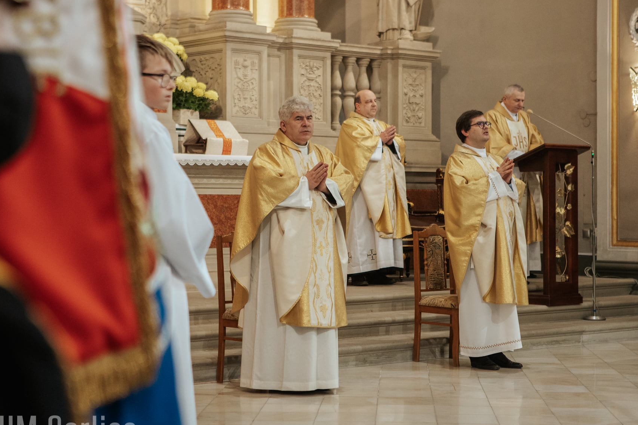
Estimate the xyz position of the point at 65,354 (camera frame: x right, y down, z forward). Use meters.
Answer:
(-0.23, 0.13, 0.74)

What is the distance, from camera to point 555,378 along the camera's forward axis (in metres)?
5.74

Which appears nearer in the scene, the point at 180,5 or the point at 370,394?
the point at 370,394

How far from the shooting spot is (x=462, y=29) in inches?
422

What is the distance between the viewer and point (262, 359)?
5.20m

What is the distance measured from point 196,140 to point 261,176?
8.90ft

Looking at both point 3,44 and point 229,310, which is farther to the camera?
point 229,310

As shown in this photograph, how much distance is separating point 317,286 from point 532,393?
61.5 inches

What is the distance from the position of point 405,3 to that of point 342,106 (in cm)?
151

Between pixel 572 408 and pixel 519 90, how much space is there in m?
4.29

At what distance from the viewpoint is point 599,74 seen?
927cm

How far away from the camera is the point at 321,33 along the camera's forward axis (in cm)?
947

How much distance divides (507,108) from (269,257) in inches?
162

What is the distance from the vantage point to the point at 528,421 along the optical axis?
14.8 feet

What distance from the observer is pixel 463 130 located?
6.29 m

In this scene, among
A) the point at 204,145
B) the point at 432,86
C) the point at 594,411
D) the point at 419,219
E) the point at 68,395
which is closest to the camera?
the point at 68,395

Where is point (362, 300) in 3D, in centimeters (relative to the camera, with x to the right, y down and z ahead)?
(37, 75, 694)

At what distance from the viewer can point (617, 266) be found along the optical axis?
29.7ft

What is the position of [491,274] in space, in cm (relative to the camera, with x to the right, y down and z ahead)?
(128, 46, 599)

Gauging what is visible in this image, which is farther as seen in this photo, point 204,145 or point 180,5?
point 180,5

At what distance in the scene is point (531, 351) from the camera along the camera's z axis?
22.6ft

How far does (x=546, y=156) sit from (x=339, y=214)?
1988mm

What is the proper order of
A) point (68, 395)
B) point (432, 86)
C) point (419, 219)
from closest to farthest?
1. point (68, 395)
2. point (419, 219)
3. point (432, 86)
